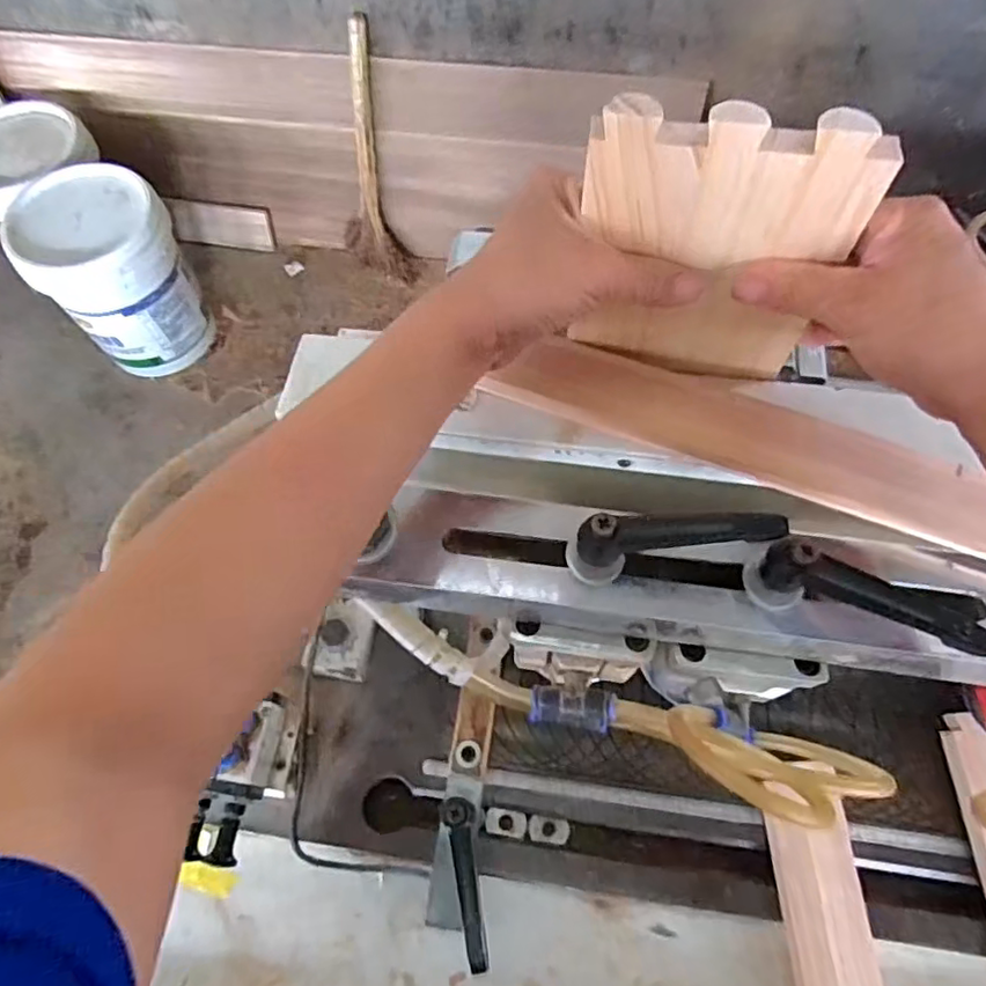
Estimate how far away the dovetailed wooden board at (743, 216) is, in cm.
31.7
